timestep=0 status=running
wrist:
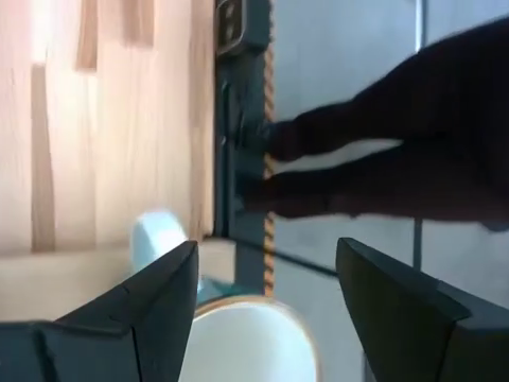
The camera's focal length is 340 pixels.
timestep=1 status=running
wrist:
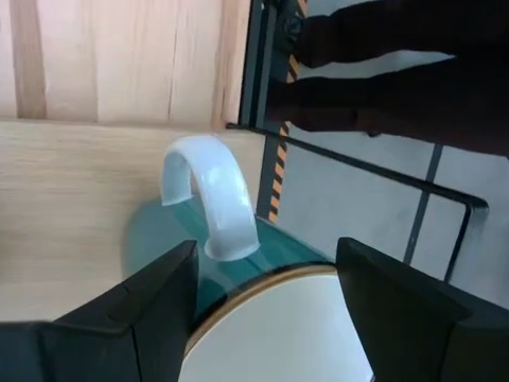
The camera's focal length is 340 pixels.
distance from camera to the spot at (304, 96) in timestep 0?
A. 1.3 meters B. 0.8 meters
A
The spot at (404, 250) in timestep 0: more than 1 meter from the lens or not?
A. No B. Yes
B
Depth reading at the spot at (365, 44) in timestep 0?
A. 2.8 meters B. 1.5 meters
B
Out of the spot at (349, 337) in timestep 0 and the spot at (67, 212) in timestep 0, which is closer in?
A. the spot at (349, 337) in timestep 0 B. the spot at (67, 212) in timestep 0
B
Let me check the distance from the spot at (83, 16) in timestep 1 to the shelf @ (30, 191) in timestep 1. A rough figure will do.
0.1 meters
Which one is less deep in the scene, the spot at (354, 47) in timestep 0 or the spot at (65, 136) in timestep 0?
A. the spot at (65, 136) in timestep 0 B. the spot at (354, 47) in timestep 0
A
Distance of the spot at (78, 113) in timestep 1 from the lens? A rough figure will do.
0.2 meters
